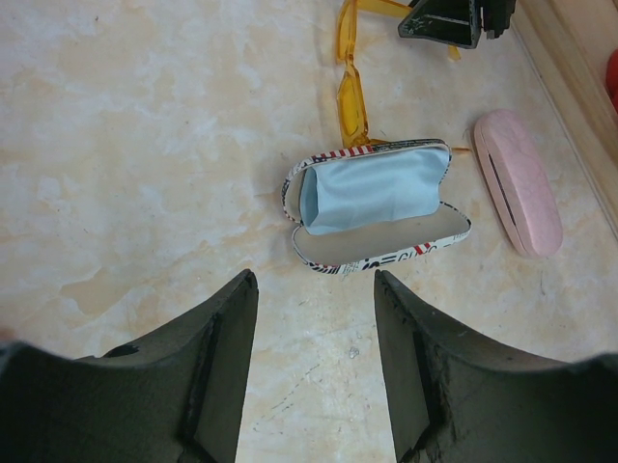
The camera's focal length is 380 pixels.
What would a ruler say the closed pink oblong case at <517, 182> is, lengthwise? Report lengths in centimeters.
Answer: 15.3 centimeters.
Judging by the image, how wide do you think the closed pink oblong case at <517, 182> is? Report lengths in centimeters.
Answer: That'd be about 5.6 centimeters.
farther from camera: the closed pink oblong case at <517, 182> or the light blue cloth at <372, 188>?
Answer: The closed pink oblong case.
